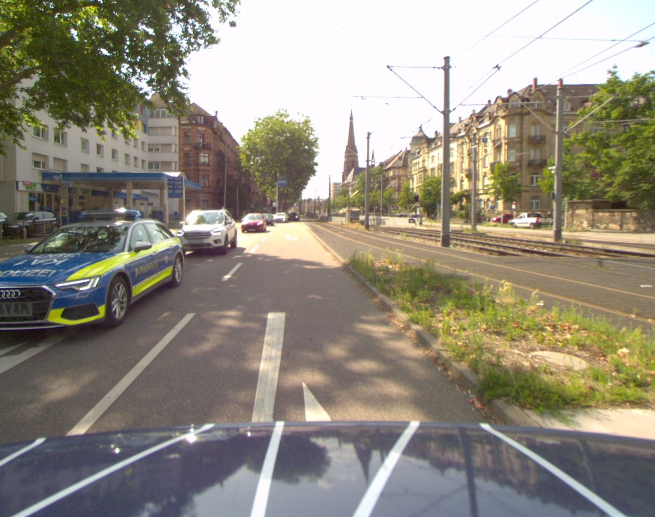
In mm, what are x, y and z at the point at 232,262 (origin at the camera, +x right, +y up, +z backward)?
(-3239, -126, -12989)

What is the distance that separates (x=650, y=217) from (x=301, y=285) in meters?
34.5

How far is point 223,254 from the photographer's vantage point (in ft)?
46.3

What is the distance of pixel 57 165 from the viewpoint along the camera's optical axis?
116 feet

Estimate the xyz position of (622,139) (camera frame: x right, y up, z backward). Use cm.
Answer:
(2348, 978, -3467)

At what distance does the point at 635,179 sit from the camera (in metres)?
32.6

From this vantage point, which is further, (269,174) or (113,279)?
(269,174)

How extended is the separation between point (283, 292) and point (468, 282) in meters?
3.86

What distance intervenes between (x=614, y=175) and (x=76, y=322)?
41.3m

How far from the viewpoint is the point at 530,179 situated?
62.2 m

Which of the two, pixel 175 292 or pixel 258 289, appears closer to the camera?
pixel 175 292

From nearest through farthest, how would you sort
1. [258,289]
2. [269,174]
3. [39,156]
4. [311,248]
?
[258,289]
[311,248]
[39,156]
[269,174]

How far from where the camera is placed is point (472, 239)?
2430 centimetres

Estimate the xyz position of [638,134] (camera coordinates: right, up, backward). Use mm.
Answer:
(27667, 11397, -38945)

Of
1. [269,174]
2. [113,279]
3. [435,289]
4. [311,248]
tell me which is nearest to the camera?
[113,279]

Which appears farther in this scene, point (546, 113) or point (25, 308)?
point (546, 113)

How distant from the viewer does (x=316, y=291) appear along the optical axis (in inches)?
327

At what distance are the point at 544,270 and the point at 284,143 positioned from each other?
60375 millimetres

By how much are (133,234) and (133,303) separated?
55.4 inches

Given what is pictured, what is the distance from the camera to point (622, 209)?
35394mm

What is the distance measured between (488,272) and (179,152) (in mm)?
60549

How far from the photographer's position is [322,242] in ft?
61.9

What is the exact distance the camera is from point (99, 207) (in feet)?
144
